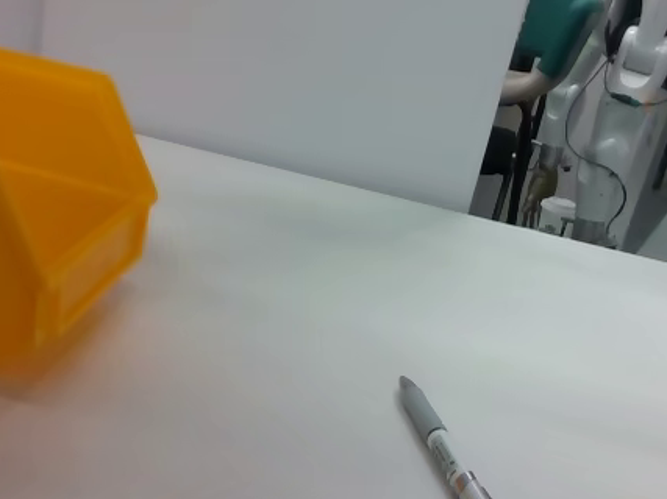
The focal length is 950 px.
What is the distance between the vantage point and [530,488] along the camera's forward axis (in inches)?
17.22

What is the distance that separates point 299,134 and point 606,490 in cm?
45.8

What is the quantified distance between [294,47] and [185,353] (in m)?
0.383

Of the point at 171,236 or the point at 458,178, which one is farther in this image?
the point at 458,178

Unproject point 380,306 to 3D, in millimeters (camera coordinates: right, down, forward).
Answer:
(29, 36, 590)

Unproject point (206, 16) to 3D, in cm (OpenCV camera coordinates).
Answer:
(-10.7, -19.7, 80.5)

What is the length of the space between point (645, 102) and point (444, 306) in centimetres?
130.6

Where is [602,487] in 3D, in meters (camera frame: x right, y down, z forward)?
(0.127, 0.112, 0.451)

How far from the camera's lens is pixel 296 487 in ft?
1.326

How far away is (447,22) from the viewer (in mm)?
767

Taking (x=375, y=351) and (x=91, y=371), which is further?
(x=375, y=351)

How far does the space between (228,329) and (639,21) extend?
59.49 inches

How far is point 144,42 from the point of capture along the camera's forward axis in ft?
2.708

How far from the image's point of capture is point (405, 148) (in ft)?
2.649

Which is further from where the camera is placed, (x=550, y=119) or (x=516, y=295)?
(x=550, y=119)

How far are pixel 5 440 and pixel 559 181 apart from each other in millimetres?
2047

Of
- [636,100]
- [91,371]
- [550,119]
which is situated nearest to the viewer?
[91,371]

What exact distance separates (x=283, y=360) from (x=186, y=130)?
0.393 m

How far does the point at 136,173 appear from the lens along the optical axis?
0.519 meters

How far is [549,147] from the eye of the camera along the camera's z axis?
2.295 metres

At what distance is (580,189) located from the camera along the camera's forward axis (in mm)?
1852

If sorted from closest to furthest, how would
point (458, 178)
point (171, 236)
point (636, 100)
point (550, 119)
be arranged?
point (171, 236)
point (458, 178)
point (636, 100)
point (550, 119)

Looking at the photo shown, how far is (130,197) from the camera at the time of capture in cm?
51.9
